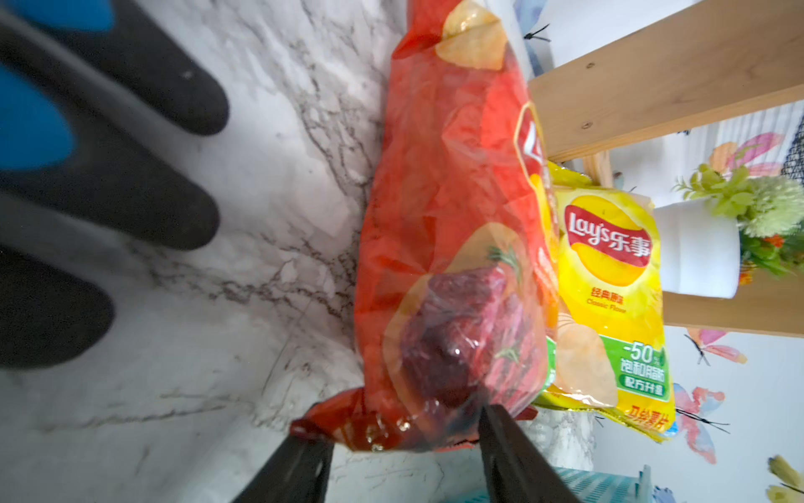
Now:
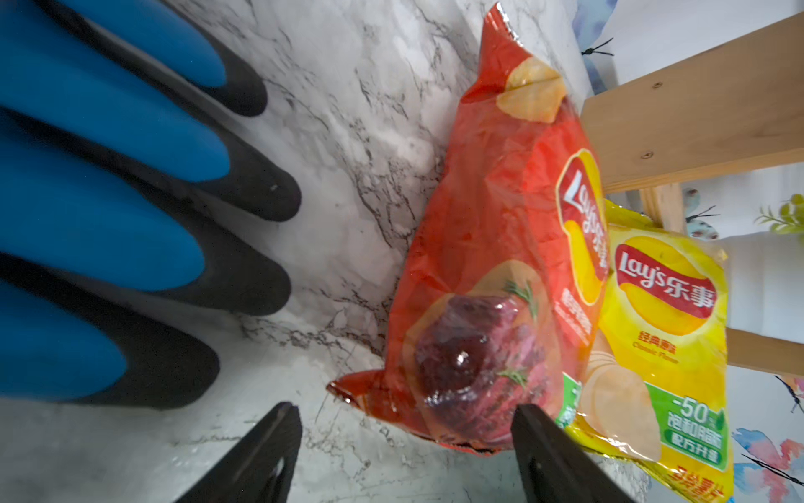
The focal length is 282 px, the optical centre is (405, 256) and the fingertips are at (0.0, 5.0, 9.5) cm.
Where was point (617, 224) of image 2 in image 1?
[561, 186]
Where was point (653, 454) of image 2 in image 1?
[611, 400]
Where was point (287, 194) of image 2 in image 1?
[208, 92]
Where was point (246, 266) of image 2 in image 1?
[147, 168]
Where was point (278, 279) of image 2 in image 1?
[201, 198]
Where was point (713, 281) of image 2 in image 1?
[648, 231]
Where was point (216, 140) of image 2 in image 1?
out of view
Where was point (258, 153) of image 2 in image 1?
[161, 30]
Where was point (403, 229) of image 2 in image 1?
[359, 177]
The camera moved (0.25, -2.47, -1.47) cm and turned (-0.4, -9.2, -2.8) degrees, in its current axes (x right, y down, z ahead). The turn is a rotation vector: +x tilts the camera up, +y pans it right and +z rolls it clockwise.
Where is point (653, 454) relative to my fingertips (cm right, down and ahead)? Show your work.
Same point in image 1: (611, 400)
Lens distortion: small, but non-square pixels can throw off triangulation
Depth by eye ≈ 18.3 cm
Right of the camera ≈ 16.1 cm
Down from the camera ≈ 12.0 cm
Offset = (right, down, depth) − fingertips = (16.1, 12.0, 18.3) − (0.0, 5.0, 9.5) = (16.1, 7.0, 8.8) cm
Between the fingers? no
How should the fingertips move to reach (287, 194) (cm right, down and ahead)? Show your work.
Same point in image 1: (208, 92)
Lens distortion: small
Corrected for the turn = (208, 92) rotated by (0.4, 9.2, 2.8) degrees = (276, 96)
Disparity in y = 96 − 194 = -98 px
Pixels from centre = 96 − 256 = -160 px
Depth = (focal length × move down − pixels from centre × move ahead) ÷ disparity = (282 × (-2.47) − (-160) × (-1.47)) ÷ (-98) = (-696.54 − 235.2) ÷ (-98) = -931.74 ÷ (-98) = 9.5 cm
Right of the camera ≈ -4.0 cm
Down from the camera ≈ -1.9 cm
Offset = (right, down, depth) − fingertips = (-4.0, -1.9, 9.5) − (0.0, 5.0, 9.5) = (-4.0, -6.9, 0.0) cm
Between the fingers? no
